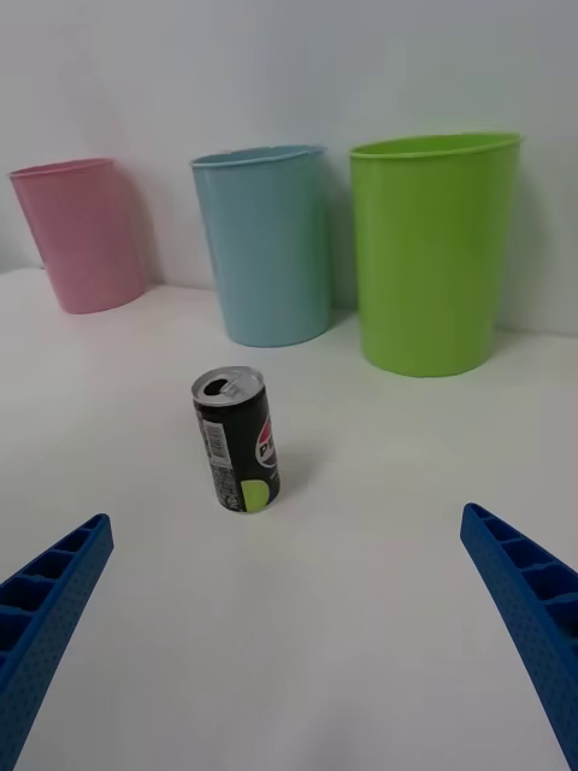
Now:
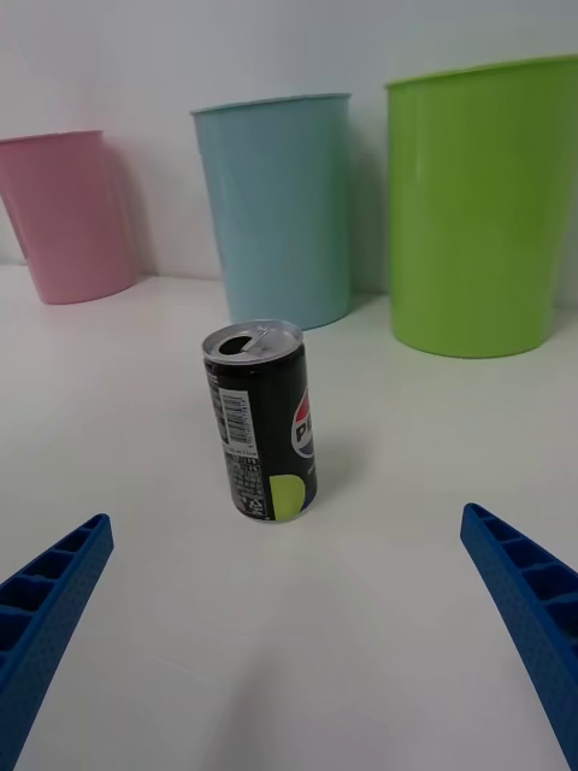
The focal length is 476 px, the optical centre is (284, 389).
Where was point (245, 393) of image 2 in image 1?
[220, 425]
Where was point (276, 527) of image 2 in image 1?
[248, 516]
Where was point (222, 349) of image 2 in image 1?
[206, 390]
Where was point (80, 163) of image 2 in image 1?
[94, 189]
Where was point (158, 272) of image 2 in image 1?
[165, 281]
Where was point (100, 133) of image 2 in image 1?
[112, 162]
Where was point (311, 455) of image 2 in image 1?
[273, 465]
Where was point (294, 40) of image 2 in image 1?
[280, 91]
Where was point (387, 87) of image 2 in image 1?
[350, 156]
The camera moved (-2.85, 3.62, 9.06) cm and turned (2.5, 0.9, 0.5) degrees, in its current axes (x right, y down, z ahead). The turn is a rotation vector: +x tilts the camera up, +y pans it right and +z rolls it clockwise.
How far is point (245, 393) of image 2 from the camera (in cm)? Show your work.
Same point in image 1: (220, 425)
Lens distortion: small
Without the rotation = (220, 425) rotated by (-2.5, -0.9, -0.5) degrees = (212, 447)
Disparity in y = 447 − 393 = 54 px
Pixels from centre = 447 − 389 = 58 px
Depth = (focal length × move down − pixels from centre × move ahead) ÷ disparity = (476 × 3.62 − 58 × 9.06) ÷ 54 = (1723.12 − 525.48) ÷ 54 = 1197.64 ÷ 54 = 22.2 cm
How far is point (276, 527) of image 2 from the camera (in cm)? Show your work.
Same point in image 1: (248, 516)
Lens distortion: small
Without the rotation = (248, 516) rotated by (-2.5, -0.9, -0.5) degrees = (241, 539)
Disparity in x = 241 − 276 = -35 px
Pixels from centre = 241 − 284 = -43 px
Depth = (focal length × move right − pixels from centre × move ahead) ÷ disparity = (476 × (-2.85) − (-43) × 9.06) ÷ (-35) = (-1356.6 − (-389.58)) ÷ (-35) = -967.02 ÷ (-35) = 27.6 cm
